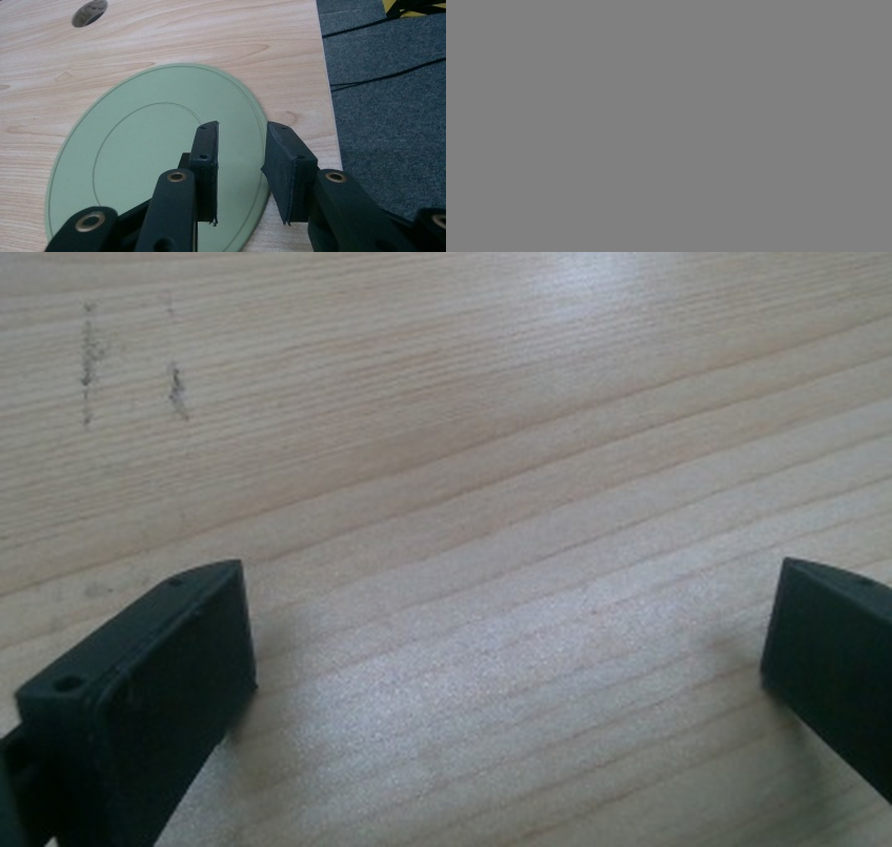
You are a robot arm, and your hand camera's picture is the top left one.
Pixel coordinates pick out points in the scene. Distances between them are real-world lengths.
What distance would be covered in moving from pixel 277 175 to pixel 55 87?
235 millimetres

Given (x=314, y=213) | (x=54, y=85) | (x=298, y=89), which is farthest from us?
(x=54, y=85)

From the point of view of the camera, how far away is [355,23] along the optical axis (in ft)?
2.981

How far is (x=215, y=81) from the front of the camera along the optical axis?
0.166m

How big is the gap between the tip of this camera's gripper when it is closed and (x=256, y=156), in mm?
25

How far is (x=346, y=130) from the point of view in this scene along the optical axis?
0.735m

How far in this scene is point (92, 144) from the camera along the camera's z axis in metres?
0.168

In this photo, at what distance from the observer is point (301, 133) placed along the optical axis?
13.6 centimetres

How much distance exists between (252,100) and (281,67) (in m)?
0.035

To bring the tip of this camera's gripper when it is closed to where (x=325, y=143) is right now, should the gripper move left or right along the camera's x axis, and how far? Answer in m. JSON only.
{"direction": "right", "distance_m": 0.050}

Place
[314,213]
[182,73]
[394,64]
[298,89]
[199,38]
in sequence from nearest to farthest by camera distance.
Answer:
[314,213], [298,89], [182,73], [199,38], [394,64]

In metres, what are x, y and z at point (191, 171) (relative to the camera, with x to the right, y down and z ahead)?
(-0.010, 0.015, 0.072)

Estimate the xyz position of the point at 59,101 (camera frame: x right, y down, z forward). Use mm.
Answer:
(-151, -23, 210)

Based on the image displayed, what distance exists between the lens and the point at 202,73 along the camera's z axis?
173 millimetres

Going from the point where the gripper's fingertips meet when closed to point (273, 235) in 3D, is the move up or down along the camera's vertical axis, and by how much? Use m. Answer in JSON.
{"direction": "down", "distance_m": 0.049}

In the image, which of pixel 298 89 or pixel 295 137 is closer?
pixel 295 137

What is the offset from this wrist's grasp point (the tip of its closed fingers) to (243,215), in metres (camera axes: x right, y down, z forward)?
(0.002, 0.040, 0.006)

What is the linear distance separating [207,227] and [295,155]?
0.071m

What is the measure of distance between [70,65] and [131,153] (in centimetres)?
14.6

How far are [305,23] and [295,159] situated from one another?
0.141m

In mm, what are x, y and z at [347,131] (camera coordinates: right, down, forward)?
(402, 19, 733)

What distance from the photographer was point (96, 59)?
0.737 feet

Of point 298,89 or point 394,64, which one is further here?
point 394,64

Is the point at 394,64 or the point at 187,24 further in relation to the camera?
the point at 394,64

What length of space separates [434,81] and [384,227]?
94.8 centimetres

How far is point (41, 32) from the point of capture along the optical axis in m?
0.281

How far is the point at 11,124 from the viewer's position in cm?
21.3
